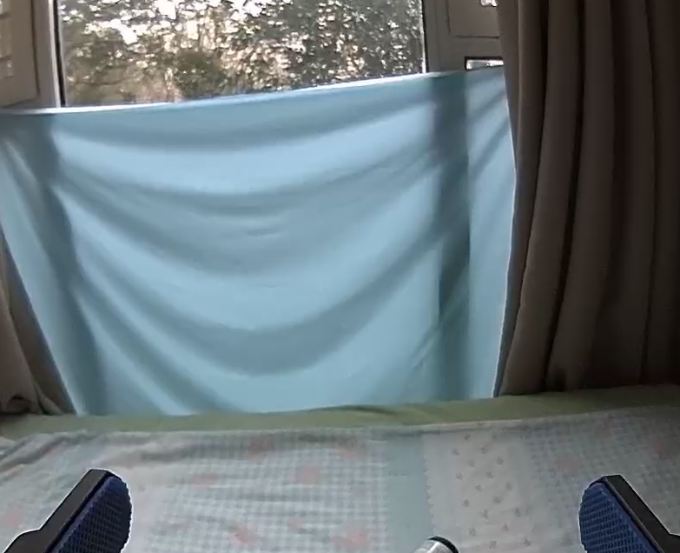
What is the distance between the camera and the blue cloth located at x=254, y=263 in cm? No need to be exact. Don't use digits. One hundred eighteen centimetres.
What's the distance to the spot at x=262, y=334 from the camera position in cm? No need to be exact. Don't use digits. One hundred twenty-two centimetres.
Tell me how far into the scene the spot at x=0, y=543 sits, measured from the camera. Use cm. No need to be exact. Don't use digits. Sixty-eight centimetres.
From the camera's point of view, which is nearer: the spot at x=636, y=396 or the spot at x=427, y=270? The spot at x=636, y=396.
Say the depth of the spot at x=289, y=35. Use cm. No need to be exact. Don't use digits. One hundred seven centimetres.
